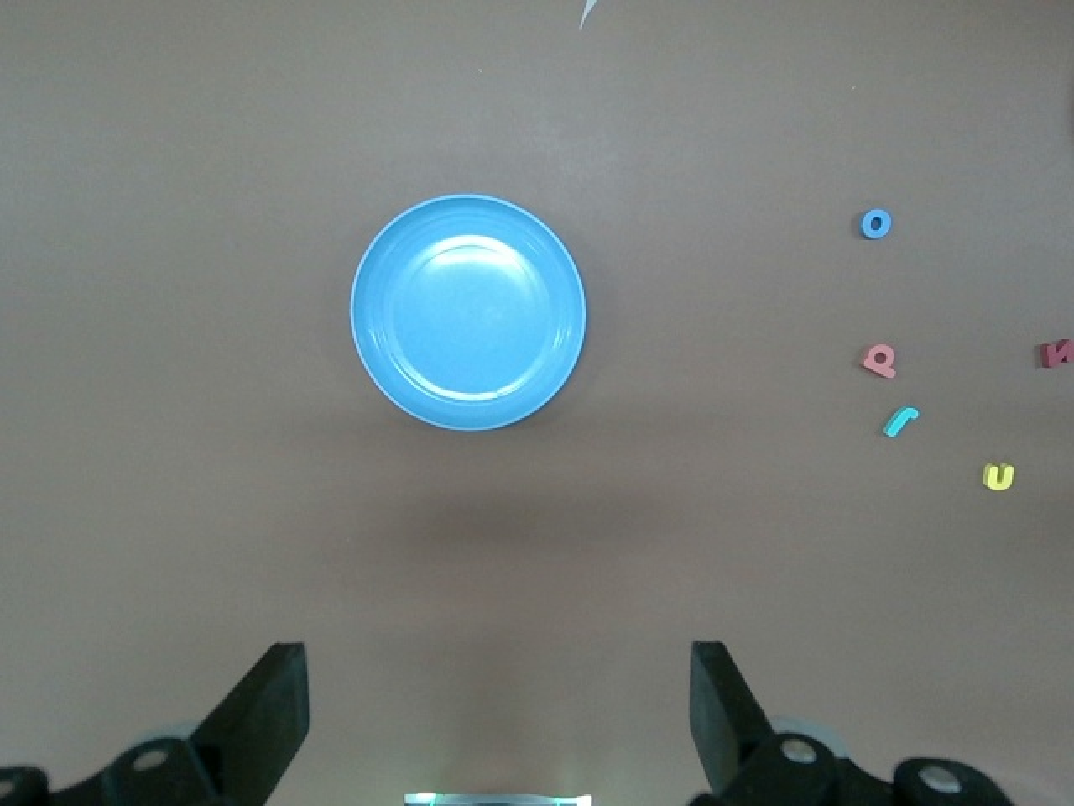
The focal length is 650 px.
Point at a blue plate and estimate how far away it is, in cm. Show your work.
Pixel: (467, 298)
Opposite edges: (468, 195), (468, 429)
Span in pixels = 429 - 195 = 234 px
Real span ≈ 19.6 cm
Depth = focal length · real span / span in pixels = 650 · 19.6 / 234 = 54.4 cm
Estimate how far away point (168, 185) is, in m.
0.540
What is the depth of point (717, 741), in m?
0.127
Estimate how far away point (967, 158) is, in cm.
54.9
